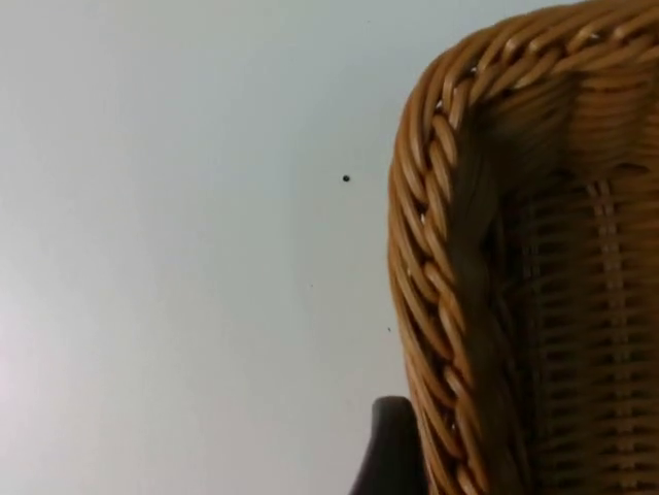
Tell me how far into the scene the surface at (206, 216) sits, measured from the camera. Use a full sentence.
Seen from the camera, the surface at (206, 216) lies at a depth of 21.3 cm.
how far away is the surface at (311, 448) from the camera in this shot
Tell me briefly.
The depth at the surface at (311, 448) is 20.7 cm.
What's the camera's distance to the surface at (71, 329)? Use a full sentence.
The distance between the lens and the surface at (71, 329) is 21.3 cm.
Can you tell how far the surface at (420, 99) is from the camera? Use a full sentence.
The surface at (420, 99) appears at a camera distance of 15.1 cm.
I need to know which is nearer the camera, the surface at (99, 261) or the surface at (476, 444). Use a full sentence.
Of the surface at (476, 444) and the surface at (99, 261), the one nearer the lens is the surface at (476, 444).
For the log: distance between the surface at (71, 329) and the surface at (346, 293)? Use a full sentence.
Going straight from the surface at (71, 329) to the surface at (346, 293) covers 9.3 cm.
